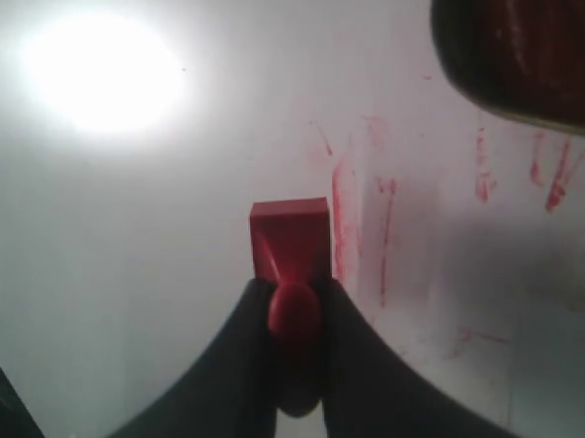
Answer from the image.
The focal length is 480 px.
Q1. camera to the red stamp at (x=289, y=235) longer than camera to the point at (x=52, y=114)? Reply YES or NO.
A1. NO

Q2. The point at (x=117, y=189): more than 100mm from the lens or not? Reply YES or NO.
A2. YES

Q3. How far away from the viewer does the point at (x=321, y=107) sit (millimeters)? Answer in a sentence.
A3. The camera is separated from the point at (x=321, y=107) by 151mm.

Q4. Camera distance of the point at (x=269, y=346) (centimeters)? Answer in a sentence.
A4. The depth of the point at (x=269, y=346) is 9.2cm.

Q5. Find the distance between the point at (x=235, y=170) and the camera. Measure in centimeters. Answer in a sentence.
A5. The distance from the camera to the point at (x=235, y=170) is 18.5cm.

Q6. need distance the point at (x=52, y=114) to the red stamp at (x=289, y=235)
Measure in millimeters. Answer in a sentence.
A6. A straight line from the point at (x=52, y=114) to the red stamp at (x=289, y=235) would be 258mm long.

